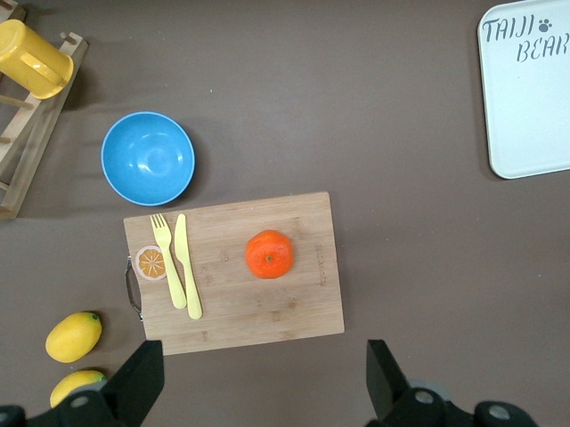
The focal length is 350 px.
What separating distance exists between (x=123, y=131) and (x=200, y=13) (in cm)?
21.4

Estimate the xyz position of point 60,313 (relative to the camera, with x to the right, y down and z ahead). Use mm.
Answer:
(-382, 162, 574)

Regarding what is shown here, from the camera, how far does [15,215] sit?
21.51 inches

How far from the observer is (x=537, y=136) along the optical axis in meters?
0.547

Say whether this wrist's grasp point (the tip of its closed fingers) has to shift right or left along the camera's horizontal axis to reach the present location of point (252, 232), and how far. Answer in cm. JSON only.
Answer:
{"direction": "left", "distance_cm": 4.6}

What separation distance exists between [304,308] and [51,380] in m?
0.453

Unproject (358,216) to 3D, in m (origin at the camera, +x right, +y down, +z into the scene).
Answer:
(0.115, -0.001, 0.561)

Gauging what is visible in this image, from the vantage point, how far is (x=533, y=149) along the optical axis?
549 mm

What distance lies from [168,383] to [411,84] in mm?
637

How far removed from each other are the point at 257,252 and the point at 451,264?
1.073 feet

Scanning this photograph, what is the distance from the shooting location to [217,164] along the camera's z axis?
54.8 cm

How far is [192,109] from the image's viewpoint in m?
0.537

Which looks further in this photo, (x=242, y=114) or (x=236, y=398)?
(x=236, y=398)

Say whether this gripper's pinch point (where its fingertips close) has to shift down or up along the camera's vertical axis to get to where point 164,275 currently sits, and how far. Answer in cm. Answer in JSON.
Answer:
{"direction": "down", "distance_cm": 3.1}

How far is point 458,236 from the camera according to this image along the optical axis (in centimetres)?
56.7

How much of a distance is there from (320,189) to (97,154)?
358 mm

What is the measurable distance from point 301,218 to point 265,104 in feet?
0.612

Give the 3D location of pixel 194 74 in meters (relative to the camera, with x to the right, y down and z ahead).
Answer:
(-0.144, -0.221, 0.531)

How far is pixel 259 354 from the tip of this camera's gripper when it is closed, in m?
0.457

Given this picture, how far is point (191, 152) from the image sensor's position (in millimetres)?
500

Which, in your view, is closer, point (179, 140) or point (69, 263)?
point (179, 140)

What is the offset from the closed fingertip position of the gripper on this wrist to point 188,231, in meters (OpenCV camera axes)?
(-0.147, -0.039, 0.383)

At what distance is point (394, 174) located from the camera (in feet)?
1.816

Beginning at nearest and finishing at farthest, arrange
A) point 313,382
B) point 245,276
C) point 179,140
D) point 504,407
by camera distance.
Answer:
1. point 504,407
2. point 179,140
3. point 245,276
4. point 313,382

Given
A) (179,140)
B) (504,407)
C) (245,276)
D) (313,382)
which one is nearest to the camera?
(504,407)

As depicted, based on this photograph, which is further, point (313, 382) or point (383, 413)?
point (313, 382)

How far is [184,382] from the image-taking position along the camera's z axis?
59.1 cm
